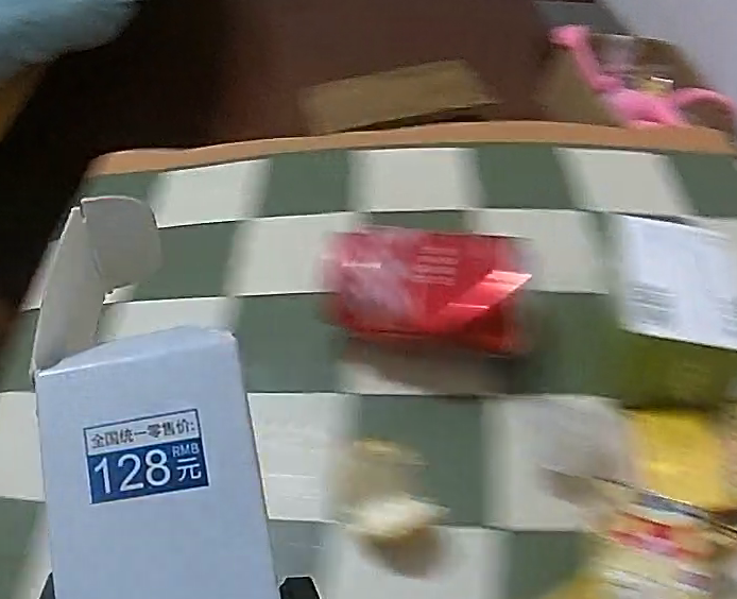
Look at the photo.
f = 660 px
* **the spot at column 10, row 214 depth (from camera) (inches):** 51
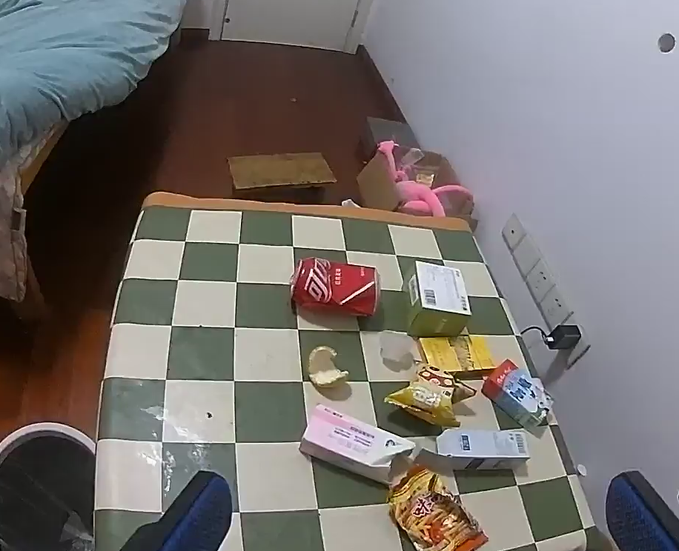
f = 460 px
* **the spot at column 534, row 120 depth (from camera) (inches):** 45
